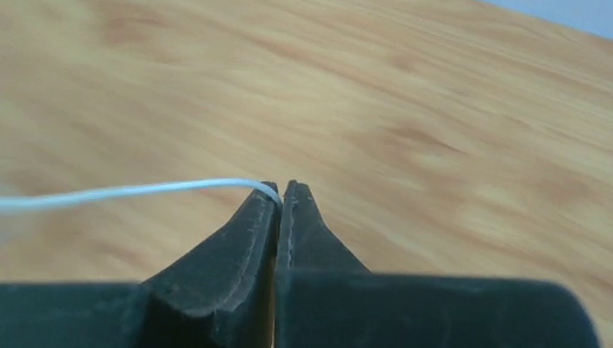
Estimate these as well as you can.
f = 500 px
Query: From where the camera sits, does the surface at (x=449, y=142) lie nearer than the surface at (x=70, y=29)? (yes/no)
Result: yes
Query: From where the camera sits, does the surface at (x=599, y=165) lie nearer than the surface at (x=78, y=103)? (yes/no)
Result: yes
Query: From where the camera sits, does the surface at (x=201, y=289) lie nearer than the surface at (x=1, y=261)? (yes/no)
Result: yes
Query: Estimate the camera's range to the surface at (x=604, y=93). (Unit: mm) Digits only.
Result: 393
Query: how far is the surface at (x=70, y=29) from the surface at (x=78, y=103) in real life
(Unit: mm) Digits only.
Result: 91
